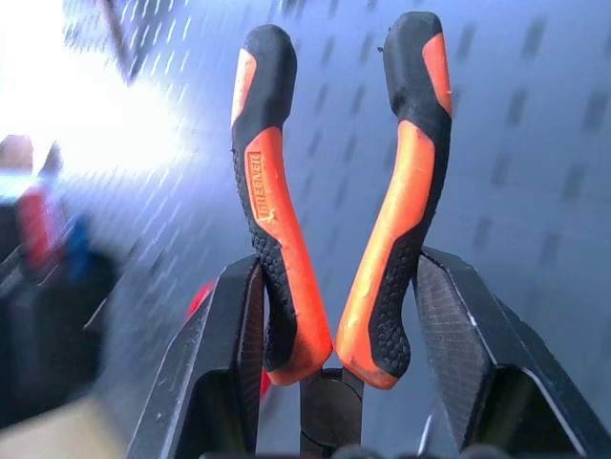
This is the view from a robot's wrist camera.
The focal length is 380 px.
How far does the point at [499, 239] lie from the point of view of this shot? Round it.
about 13 centimetres

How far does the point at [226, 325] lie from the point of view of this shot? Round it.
about 7 centimetres

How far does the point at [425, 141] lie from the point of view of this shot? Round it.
about 8 centimetres

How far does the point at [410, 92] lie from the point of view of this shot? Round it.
about 9 centimetres

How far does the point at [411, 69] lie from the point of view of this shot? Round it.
about 9 centimetres

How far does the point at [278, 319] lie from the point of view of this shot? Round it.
about 9 centimetres

